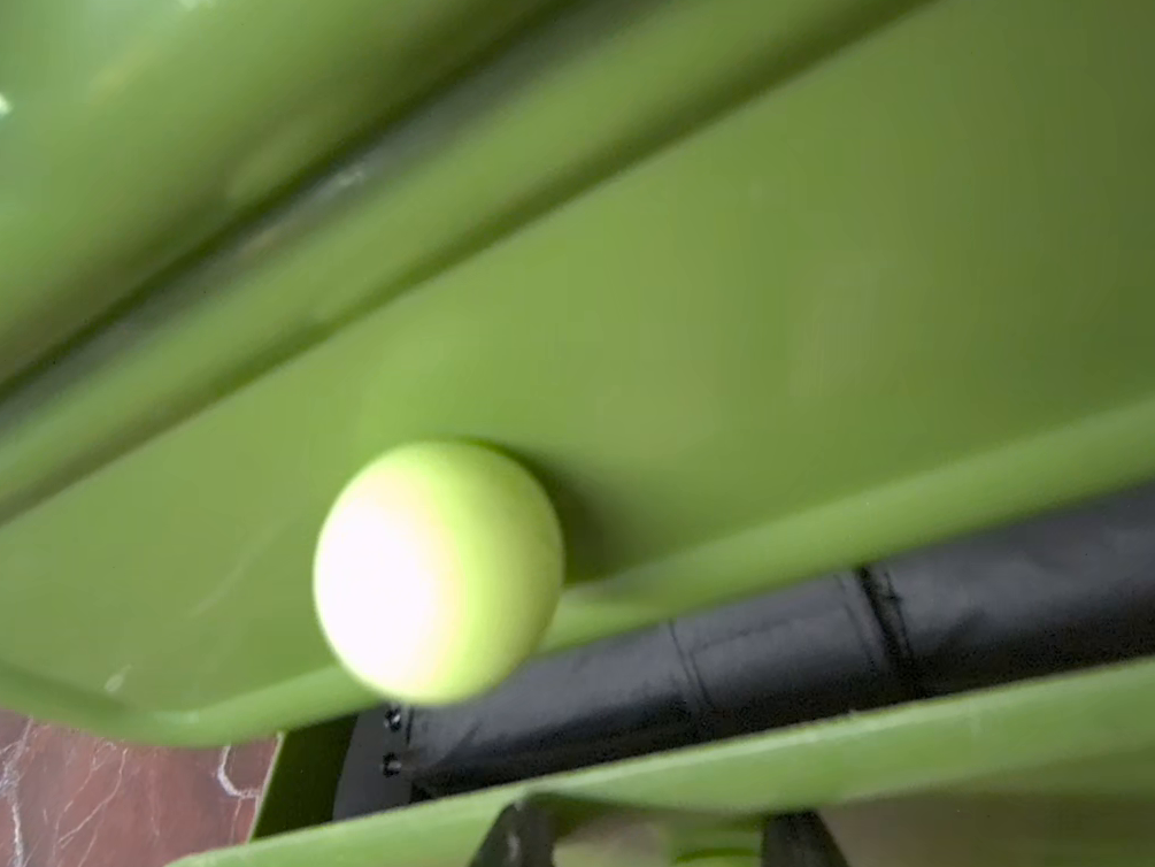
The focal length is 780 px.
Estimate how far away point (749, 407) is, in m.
0.068
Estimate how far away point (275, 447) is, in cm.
7.2
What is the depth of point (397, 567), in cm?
6.5
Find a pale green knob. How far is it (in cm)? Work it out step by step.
Location: (436, 581)
Opposite edges: (314, 572), (562, 572)
Apparent size = 562 − 314 = 248 px
Physical size ≈ 2.2 cm
Distance from the camera = focal length × physical size / apparent size = 780 × 2.2 / 248 = 6.9 cm
